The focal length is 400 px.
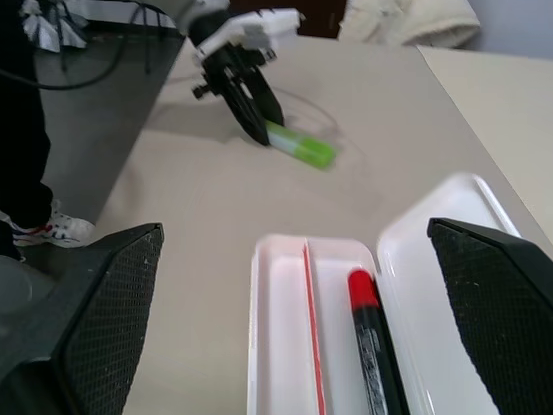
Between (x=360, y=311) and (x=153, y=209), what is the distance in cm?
18.9

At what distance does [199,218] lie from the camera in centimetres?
33.0

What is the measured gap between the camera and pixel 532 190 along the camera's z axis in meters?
0.403

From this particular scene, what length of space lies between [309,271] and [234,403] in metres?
0.105

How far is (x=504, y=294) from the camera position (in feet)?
0.242

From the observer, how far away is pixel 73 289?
6.4 centimetres

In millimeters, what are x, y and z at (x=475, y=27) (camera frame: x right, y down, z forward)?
(465, -421, 919)

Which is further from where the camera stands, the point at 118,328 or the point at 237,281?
the point at 237,281

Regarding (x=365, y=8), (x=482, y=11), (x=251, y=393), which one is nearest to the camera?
(x=251, y=393)

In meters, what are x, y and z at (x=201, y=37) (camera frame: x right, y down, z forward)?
(-0.072, -0.163, 0.372)

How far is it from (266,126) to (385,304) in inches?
8.63

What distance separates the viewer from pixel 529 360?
0.219 feet

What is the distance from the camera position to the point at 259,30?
0.335m

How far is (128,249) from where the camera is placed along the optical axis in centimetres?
7.9

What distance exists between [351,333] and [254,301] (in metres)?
0.069

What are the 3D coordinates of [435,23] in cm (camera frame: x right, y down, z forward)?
(37.9, -44.0, 93.7)

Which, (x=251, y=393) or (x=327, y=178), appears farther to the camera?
(x=327, y=178)

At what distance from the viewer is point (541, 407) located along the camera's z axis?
64mm

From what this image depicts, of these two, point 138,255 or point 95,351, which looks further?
point 138,255

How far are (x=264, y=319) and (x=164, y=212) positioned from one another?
130 millimetres

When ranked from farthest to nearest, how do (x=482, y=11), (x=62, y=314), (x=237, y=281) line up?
(x=482, y=11)
(x=237, y=281)
(x=62, y=314)

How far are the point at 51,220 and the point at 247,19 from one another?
3.261 ft

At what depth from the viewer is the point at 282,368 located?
244mm
